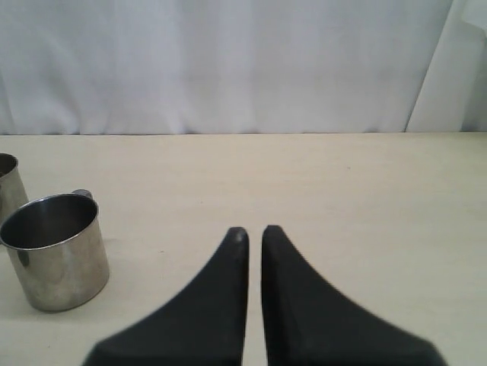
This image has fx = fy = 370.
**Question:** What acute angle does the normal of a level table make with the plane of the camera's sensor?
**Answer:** 31°

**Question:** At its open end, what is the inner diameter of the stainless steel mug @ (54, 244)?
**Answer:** 78mm

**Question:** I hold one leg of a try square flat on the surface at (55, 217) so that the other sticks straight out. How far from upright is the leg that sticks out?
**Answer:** 83°

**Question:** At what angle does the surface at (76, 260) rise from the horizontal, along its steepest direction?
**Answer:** 87°

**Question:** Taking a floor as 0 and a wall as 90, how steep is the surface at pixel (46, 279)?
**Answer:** 86°

